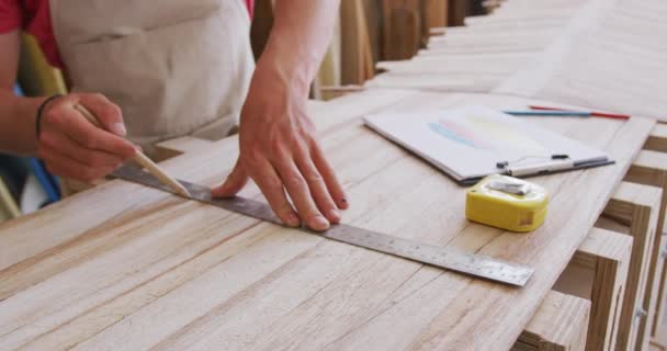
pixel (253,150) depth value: 0.919 meters
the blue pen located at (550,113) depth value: 1.175 meters
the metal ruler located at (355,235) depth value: 0.861 meters
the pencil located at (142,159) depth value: 0.934 meters
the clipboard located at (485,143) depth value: 1.046 meters
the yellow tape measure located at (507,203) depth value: 0.850 meters
